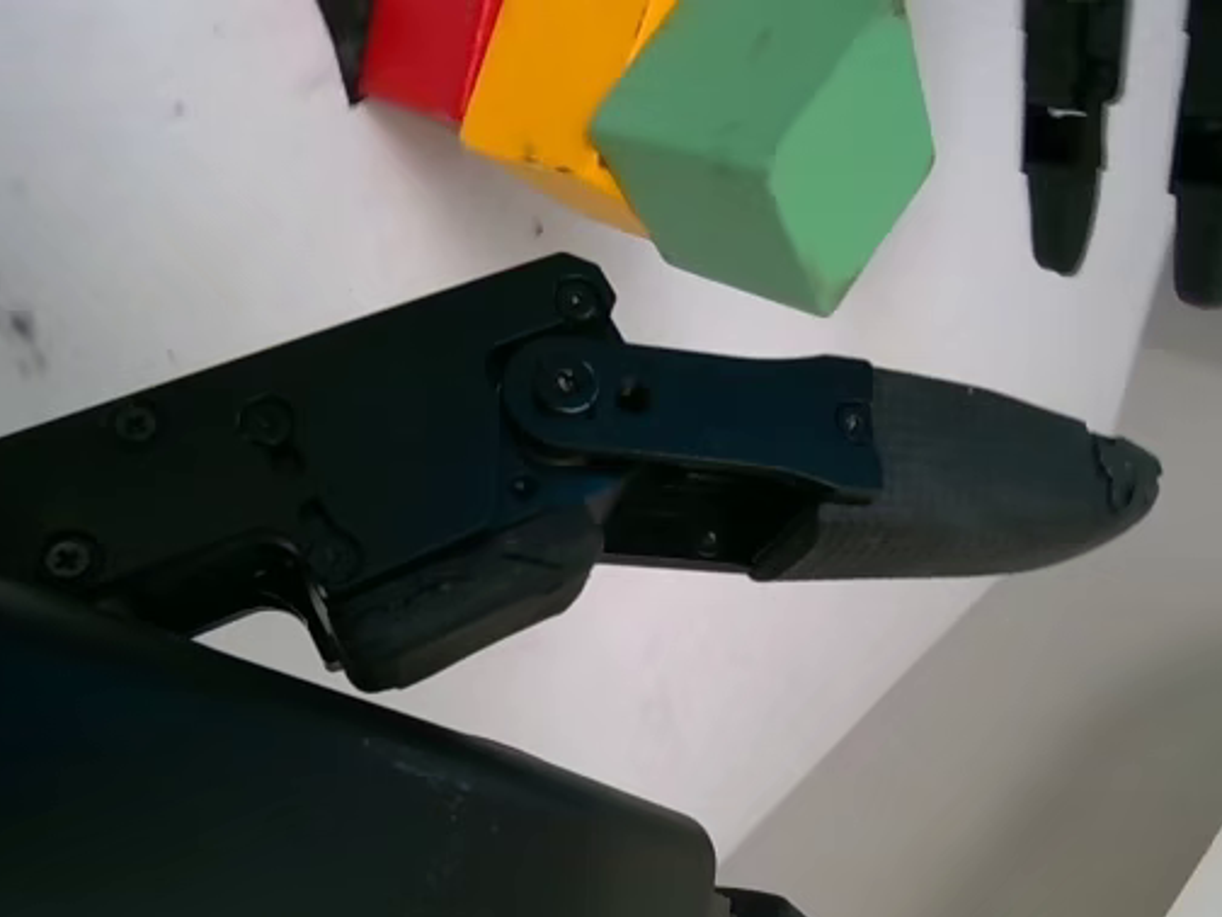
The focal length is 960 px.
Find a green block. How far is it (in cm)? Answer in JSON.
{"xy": [762, 134], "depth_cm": 17.6}
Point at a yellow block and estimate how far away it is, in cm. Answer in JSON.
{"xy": [558, 54], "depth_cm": 21.2}
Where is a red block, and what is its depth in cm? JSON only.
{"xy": [423, 49], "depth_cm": 23.7}
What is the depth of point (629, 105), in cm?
19.8
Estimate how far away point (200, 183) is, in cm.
24.0
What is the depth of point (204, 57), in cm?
22.9
